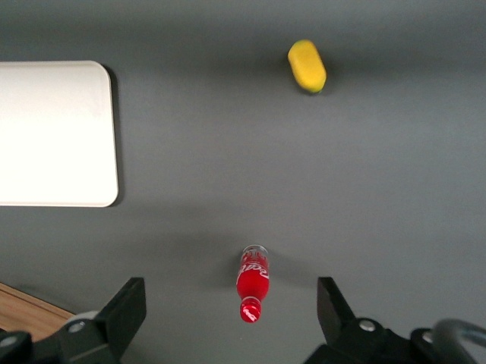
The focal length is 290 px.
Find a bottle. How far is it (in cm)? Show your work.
Location: (252, 280)
Endpoints: (236, 283), (269, 283)
Size in the image = 269 - 236 = 33 px
Real size ≈ 5.0 cm
Distance from the camera = focal length × real size / size in the image = 290 × 5.0 / 33 = 43.9 cm
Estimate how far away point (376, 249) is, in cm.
55.1
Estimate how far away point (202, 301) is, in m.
0.589
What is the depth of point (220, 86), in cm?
52.0
